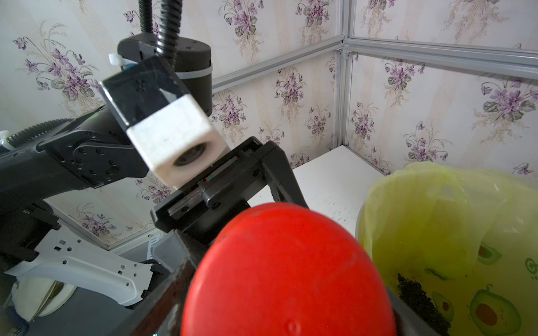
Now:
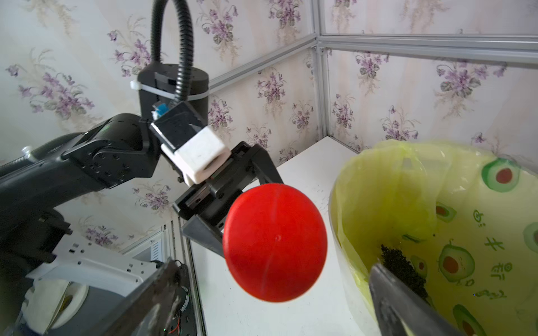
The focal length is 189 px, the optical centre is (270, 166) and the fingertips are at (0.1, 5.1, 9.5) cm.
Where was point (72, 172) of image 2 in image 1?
[50, 167]
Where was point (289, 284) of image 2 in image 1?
out of view
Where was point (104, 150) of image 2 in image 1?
[87, 144]
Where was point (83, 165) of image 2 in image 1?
[62, 159]
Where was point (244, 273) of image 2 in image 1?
out of view
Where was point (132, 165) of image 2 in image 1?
[120, 162]
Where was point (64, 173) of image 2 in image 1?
[40, 167]
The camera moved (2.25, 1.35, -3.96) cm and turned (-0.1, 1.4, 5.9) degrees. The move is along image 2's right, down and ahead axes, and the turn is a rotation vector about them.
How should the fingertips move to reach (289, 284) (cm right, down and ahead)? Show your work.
Same point in image 1: out of view, so can't triangulate
Depth ≈ 10.7 cm
Right of the camera ≈ 1.1 cm
Down from the camera ≈ 6.2 cm
From the fingertips = (right, down, depth) - fingertips = (1.1, 6.2, 10.7) - (0.1, 5.1, 9.5) = (1.0, 1.1, 1.2) cm
Between the fingers? maybe
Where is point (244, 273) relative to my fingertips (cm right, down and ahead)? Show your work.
Same point in image 1: out of view, so can't triangulate
Depth ≈ 10.7 cm
Right of the camera ≈ -1.5 cm
Down from the camera ≈ 5.6 cm
From the fingertips = (right, down, depth) - fingertips = (-1.5, 5.6, 10.7) - (0.1, 5.1, 9.5) = (-1.6, 0.5, 1.2) cm
Between the fingers? maybe
